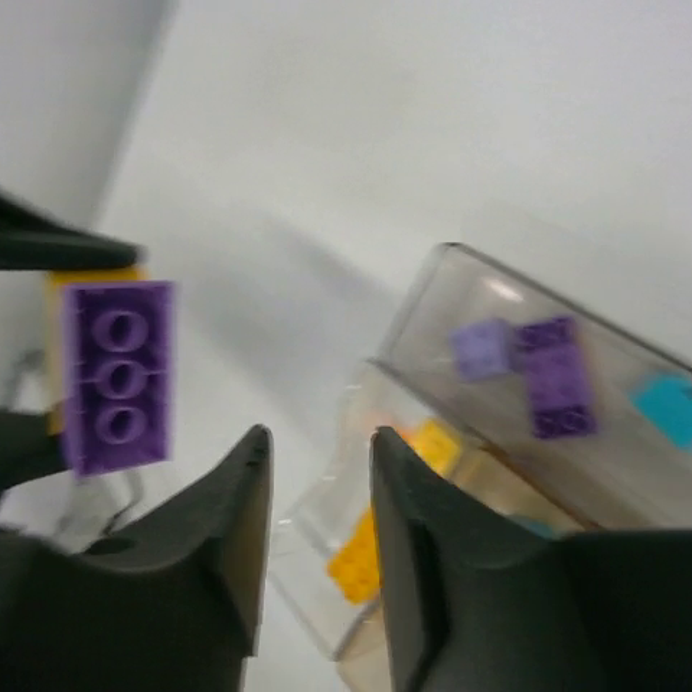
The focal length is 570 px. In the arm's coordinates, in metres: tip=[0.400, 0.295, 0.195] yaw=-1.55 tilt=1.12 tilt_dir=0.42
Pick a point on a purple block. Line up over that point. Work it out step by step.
Purple block: at (114, 323)
Where the gripper would land: (549, 430)
Gap right in the image ≈ -0.067 m
Gap up in the image ≈ 0.036 m
Image right, in the arm's axes = (cos(yaw), sin(yaw)) = (cos(-1.55), sin(-1.55)) = (0.021, -1.000)
Image up, in the arm's axes = (-sin(yaw), cos(yaw)) = (1.000, 0.021)
Move = gap right × image right + gap up × image up = -0.067 × (0.021, -1.000) + 0.036 × (1.000, 0.021) = (0.035, 0.068) m
Goal = tip + move = (0.400, 0.295) + (0.035, 0.068) = (0.435, 0.363) m
Length of the move = √(0.035² + 0.068²) = 0.076 m
Lined up to begin with (within 0.02 m)? 0.076 ≥ 0.02, so no
